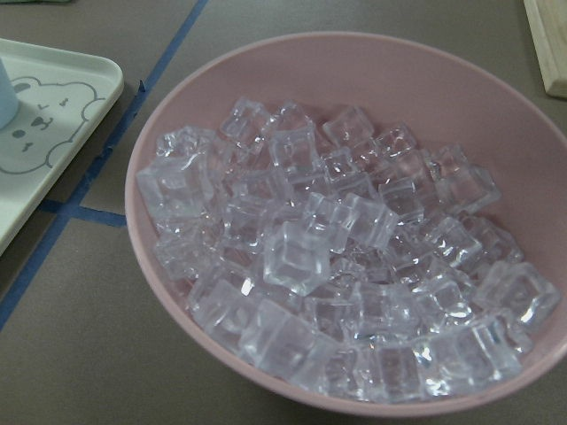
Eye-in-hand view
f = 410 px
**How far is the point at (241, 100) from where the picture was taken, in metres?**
around 0.238 metres

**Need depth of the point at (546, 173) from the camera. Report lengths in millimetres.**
around 208 millimetres

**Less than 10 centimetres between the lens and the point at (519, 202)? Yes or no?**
no

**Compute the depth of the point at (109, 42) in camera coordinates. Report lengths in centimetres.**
around 39.2 centimetres

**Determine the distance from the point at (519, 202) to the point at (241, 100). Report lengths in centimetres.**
around 16.3 centimetres

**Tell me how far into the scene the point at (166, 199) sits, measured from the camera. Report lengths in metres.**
around 0.186 metres

